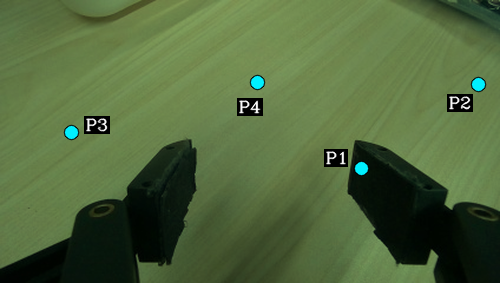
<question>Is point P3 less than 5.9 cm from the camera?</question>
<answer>Nope</answer>
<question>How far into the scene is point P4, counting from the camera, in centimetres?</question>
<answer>I'd estimate 16.1 cm.</answer>
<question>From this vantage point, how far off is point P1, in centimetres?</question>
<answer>9.2 cm.</answer>
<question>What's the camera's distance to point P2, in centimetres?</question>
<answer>The depth is 17.0 cm.</answer>
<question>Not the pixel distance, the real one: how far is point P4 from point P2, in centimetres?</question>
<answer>My estimate is 14.8 cm.</answer>
